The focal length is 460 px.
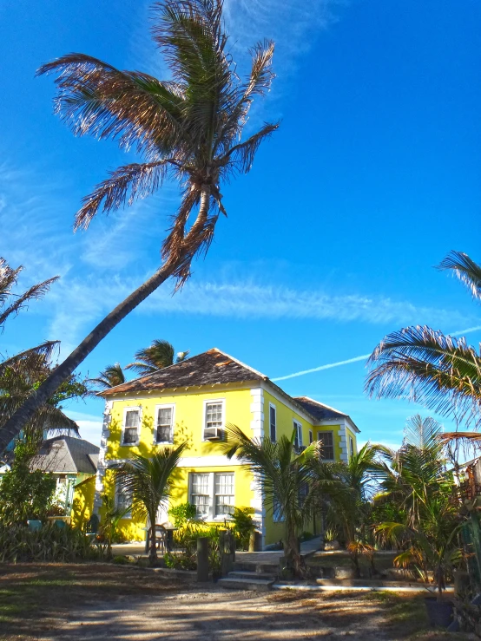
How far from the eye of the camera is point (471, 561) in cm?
761

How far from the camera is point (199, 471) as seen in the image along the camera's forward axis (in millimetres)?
17344

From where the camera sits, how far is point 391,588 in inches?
337

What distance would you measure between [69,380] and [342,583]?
1696 centimetres

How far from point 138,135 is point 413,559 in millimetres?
10351

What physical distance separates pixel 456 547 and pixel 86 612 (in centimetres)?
632

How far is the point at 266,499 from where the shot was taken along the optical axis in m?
10.3

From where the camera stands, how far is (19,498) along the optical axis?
45.5ft

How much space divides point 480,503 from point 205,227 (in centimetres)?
740

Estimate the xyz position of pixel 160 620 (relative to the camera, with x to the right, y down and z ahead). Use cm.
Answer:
(-124, 463, 713)

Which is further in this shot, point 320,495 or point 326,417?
point 326,417

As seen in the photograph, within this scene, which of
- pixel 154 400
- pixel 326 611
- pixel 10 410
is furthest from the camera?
pixel 154 400

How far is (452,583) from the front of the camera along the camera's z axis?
8227 mm

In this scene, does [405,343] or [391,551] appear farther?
[391,551]

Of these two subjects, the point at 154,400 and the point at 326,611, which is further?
the point at 154,400

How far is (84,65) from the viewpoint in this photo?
8.99 m

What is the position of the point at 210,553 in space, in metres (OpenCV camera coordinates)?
(-0.71, 5.52, 10.92)

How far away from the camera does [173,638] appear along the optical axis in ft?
20.5

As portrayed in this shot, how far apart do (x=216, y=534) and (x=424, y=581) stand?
7.35 meters

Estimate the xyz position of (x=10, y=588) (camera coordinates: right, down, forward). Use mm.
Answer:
(-4299, 5023, 8656)

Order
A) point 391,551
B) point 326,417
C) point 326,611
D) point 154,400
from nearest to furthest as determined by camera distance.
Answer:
1. point 326,611
2. point 391,551
3. point 154,400
4. point 326,417

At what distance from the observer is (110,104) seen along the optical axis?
30.7ft

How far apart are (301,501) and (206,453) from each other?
784cm
